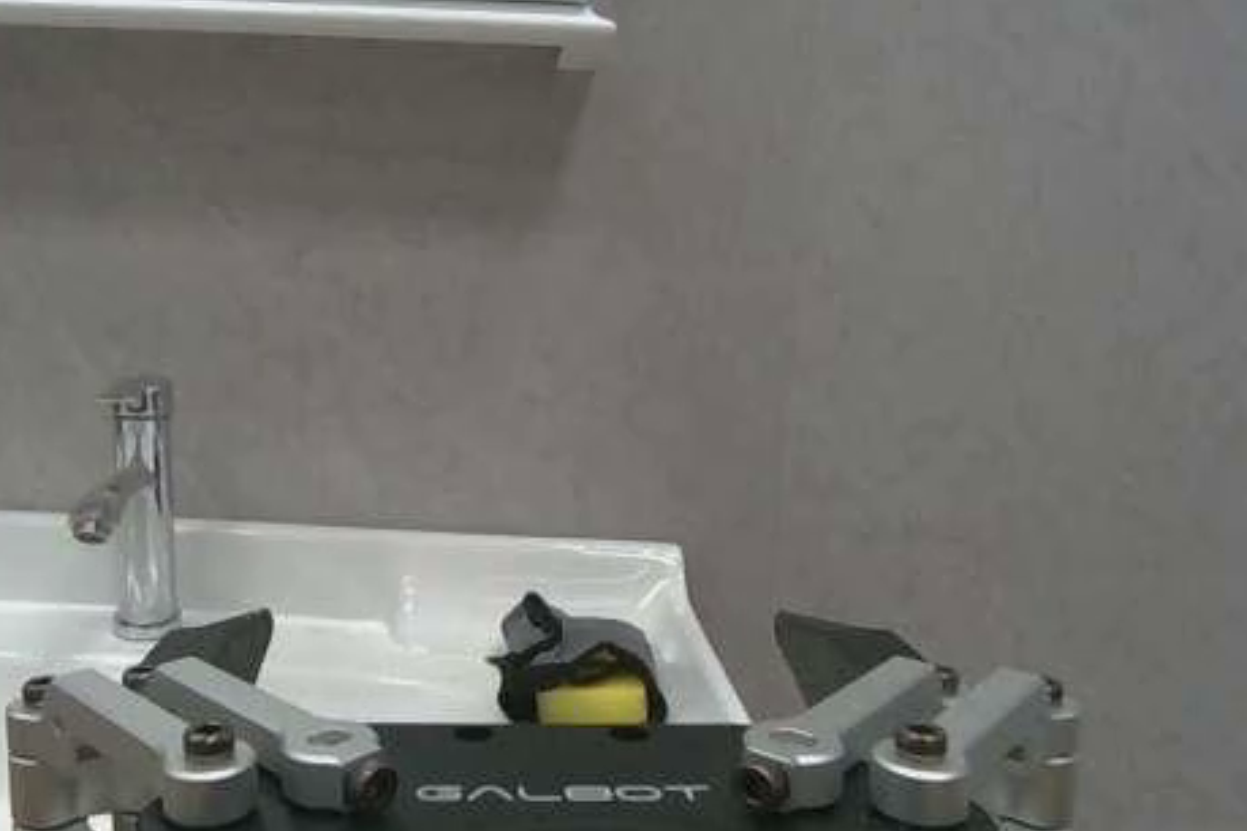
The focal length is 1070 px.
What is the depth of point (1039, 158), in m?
0.813
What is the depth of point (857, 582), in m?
0.857
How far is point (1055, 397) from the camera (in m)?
0.835
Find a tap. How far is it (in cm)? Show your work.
Position in the image: (145, 612)
Opposite edges: (118, 384), (125, 637)
Size in the image = sqrt((125 - 118)**2 + (637 - 384)**2) = 253 px
Real size ~ 19.0 cm
Depth = focal length * real size / size in the image = 1070 * 19.0 / 253 = 80.4 cm
